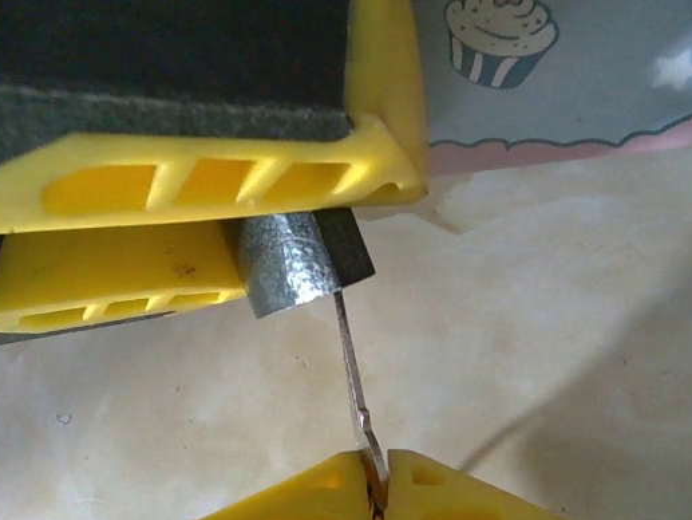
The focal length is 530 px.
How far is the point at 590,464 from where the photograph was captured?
88 mm

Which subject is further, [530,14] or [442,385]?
[442,385]

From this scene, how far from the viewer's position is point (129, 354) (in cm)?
16.5

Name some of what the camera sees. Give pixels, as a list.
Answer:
- blue tin (582, 62)

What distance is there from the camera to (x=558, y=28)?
3.05 inches

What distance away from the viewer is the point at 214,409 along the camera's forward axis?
137 mm

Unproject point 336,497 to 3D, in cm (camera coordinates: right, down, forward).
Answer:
(-0.1, 3.4, 7.3)

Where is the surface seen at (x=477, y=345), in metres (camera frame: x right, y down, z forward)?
(0.028, 0.018, 0.109)

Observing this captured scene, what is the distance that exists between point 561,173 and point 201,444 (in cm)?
11.0

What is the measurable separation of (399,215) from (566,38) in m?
0.07

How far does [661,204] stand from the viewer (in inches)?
4.07

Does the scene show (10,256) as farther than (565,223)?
No

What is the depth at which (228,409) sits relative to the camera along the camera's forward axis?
0.14 m

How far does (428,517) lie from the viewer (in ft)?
0.23

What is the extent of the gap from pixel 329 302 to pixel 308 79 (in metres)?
0.09

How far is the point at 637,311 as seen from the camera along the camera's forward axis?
3.78 inches

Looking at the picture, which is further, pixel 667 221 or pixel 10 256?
pixel 667 221

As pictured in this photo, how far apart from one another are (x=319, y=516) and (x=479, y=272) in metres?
0.07
